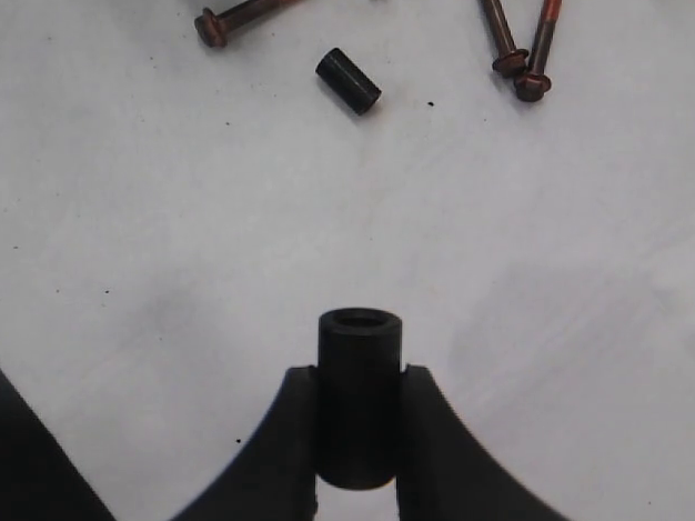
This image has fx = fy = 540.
- Quick one: the short black cylindrical sleeve at (360, 341) nearer the lens than pixel (302, 307)? True or false?
- true
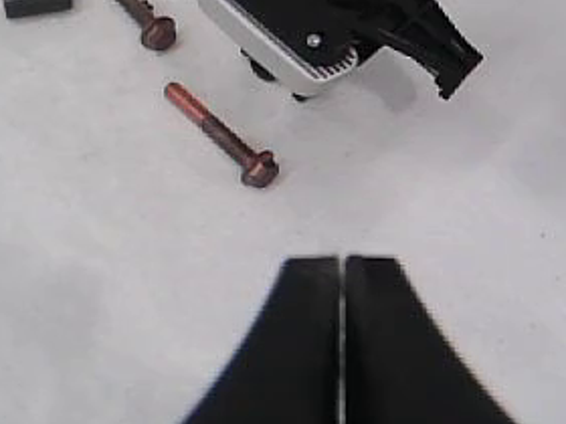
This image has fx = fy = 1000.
- Quick one: the loose sleeve at (37, 1) nearer the lens than pixel (328, 3)? True or false?
- false
